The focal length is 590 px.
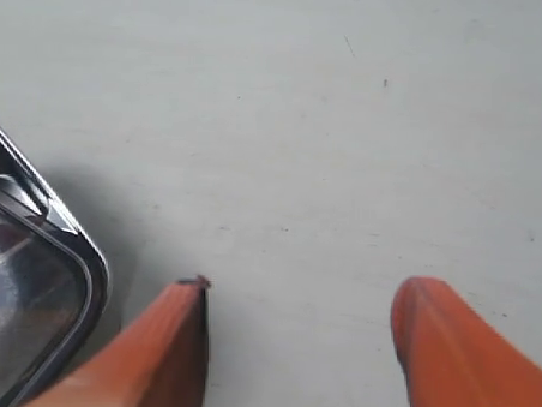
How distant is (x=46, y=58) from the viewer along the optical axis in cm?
57.1

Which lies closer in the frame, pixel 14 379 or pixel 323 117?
pixel 14 379

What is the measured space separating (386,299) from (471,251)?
0.243ft

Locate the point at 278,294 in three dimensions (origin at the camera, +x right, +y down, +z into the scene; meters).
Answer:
(0.006, 0.065, 0.427)

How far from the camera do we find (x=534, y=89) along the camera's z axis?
0.498 metres

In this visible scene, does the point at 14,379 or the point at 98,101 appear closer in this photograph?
the point at 14,379

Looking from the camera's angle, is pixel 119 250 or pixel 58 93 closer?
pixel 119 250

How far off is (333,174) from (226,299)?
13.0 centimetres

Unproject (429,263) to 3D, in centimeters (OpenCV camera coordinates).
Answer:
(11.5, 4.4, 42.7)

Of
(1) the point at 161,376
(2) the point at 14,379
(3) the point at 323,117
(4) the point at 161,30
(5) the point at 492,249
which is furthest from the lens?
(4) the point at 161,30

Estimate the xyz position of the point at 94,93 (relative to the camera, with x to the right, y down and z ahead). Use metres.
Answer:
(-0.159, -0.100, 0.542)

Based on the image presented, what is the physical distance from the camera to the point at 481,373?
3.23 inches

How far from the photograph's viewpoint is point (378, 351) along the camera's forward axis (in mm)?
400

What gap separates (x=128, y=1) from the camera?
1.976 ft

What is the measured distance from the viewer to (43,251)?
1.347 feet

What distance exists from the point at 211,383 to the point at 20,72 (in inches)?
13.71

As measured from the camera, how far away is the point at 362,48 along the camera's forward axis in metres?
0.540

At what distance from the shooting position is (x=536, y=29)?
0.533 meters

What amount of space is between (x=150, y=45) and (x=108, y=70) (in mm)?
46

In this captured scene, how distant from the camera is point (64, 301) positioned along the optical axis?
393 millimetres

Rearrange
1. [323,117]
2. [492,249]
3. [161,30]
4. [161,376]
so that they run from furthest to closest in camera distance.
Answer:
[161,30] > [323,117] > [492,249] > [161,376]

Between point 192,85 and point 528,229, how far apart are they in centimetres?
30.9

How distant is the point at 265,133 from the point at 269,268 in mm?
123
